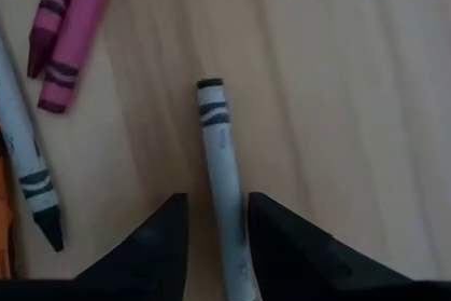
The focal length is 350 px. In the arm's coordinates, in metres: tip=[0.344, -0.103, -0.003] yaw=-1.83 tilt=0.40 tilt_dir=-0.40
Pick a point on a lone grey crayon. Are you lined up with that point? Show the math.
Lone grey crayon: at (216, 156)
Where the gripper would land: (219, 206)
Error right in the picture ≈ -0.001 m
Error up in the picture ≈ 0.015 m
Picture right, in the arm's axes = (cos(yaw), sin(yaw)) = (cos(-1.83), sin(-1.83)) = (-0.256, -0.967)
Picture up, in the arm's axes = (-sin(yaw), cos(yaw)) = (0.967, -0.256)
Move = error right × picture right + error up × picture up = -0.001 × (-0.256, -0.967) + 0.015 × (0.967, -0.256) = (0.015, -0.003) m
Target = tip + move = (0.344, -0.103) + (0.015, -0.003) = (0.359, -0.106) m
Distance to move = √(0.015² + (-0.003)²) = 0.015 m
Lined up (within 0.02 m)? 0.015 < 0.02, so yes
